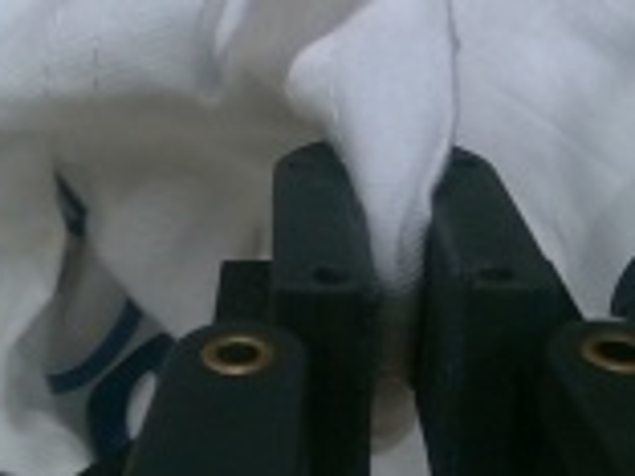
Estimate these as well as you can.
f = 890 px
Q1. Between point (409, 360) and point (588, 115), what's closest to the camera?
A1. point (409, 360)

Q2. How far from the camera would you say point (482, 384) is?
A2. 7.8 centimeters

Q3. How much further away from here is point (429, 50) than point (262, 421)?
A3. 2.9 centimeters

